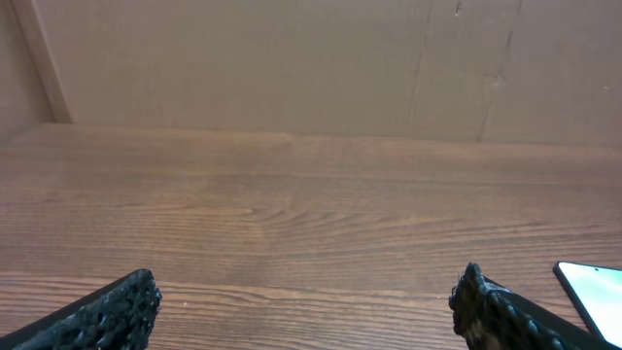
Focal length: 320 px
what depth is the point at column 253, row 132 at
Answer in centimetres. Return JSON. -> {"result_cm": 62.1}
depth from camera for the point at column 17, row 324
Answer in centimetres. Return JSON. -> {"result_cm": 26.2}
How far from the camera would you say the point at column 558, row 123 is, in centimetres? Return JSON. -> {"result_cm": 59.9}
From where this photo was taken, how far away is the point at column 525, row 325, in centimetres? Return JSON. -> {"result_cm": 6.8}
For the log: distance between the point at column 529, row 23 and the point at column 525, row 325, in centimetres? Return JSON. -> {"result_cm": 62.0}
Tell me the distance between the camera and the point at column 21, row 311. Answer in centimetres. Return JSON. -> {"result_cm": 27.3}
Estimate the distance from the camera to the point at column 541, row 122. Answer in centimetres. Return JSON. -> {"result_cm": 60.0}
